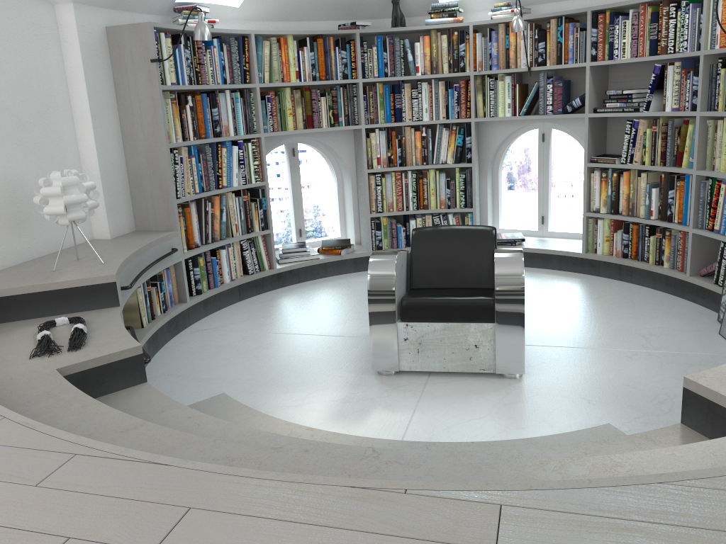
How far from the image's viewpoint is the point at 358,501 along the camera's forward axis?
127 centimetres

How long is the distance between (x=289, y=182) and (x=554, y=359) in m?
11.0

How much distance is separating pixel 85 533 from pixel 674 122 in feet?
14.3

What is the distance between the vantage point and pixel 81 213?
336cm

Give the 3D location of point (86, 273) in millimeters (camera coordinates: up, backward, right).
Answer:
(-108, -3282, -1446)

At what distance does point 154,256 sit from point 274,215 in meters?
19.6

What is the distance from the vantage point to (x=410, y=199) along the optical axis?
5577 mm

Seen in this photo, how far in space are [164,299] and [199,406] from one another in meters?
1.57

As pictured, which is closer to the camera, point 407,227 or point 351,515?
point 351,515

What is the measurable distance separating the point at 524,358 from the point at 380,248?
2.51 metres

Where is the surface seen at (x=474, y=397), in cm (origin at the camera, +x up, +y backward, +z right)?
(-73, -316, 56)

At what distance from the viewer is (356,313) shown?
452 centimetres

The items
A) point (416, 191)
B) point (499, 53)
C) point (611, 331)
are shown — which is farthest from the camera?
point (416, 191)

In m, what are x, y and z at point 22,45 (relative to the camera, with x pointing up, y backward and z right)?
(1.20, -3.62, -1.96)

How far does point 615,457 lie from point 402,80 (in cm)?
432

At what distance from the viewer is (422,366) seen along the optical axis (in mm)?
3409

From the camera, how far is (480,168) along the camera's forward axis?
5.72m

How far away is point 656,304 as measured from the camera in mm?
4328

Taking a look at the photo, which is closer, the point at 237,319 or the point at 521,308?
the point at 521,308

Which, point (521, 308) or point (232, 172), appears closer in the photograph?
point (521, 308)

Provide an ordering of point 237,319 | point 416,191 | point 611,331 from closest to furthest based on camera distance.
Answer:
point 611,331 < point 237,319 < point 416,191

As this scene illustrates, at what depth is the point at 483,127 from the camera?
5.63m

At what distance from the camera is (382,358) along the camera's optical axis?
343cm
